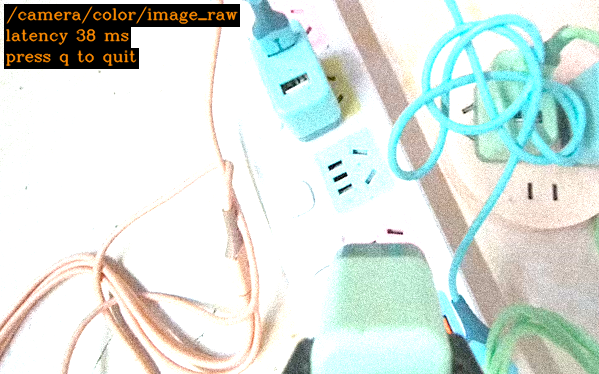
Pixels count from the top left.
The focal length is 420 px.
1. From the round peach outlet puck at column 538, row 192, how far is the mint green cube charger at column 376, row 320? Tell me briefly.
6.2 inches or so.
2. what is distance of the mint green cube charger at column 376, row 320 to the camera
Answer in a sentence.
It's 3.2 inches away.
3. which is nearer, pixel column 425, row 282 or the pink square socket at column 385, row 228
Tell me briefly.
Pixel column 425, row 282, by the look of it.
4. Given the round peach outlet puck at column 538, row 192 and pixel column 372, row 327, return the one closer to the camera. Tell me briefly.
Going with pixel column 372, row 327.
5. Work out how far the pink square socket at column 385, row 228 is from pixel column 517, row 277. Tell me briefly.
Around 3.3 inches, point to point.
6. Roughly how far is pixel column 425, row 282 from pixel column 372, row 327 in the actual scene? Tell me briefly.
Around 0.8 inches, point to point.
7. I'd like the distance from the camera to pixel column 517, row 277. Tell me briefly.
About 8.7 inches from the camera.
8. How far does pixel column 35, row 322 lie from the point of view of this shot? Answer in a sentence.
It's 10.7 inches away.
